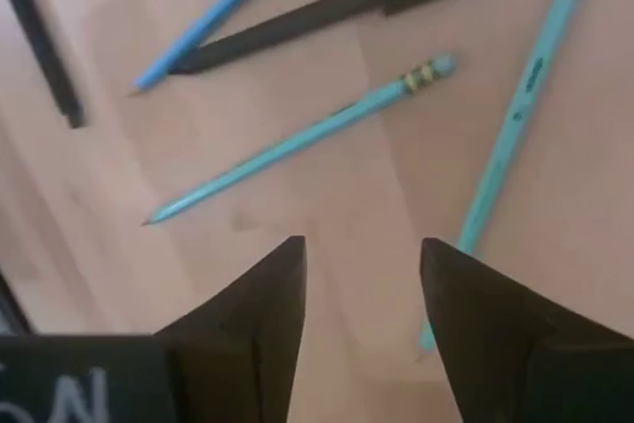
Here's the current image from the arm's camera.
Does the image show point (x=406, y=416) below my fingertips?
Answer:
yes
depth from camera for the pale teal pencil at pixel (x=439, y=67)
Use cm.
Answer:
15.2 cm
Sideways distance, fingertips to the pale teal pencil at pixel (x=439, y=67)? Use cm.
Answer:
right: 3.4 cm
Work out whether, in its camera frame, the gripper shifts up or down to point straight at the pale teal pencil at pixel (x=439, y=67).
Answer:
up
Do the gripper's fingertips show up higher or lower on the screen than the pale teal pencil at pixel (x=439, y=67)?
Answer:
lower
